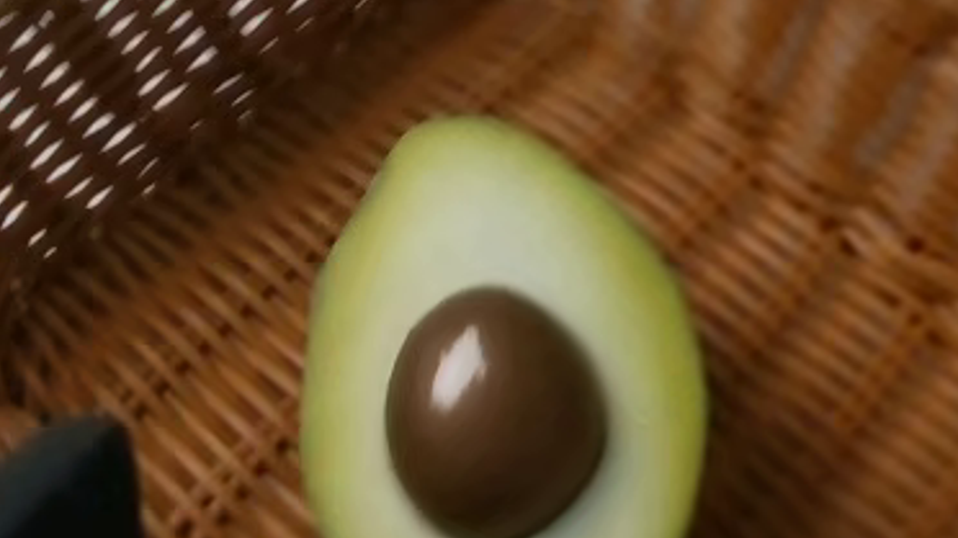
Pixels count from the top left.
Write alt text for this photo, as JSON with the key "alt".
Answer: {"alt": "A halved avocado with its shiny brown pit, resting on brown wickerwork."}
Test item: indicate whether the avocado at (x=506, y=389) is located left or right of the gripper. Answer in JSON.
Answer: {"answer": "left"}
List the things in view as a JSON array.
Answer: ["avocado half with pit", "brown wicker basket", "dark rounded object at the lower left edge"]
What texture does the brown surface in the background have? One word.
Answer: Woven
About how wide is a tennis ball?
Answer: A tennis ball is about 6.7 centimetres across.
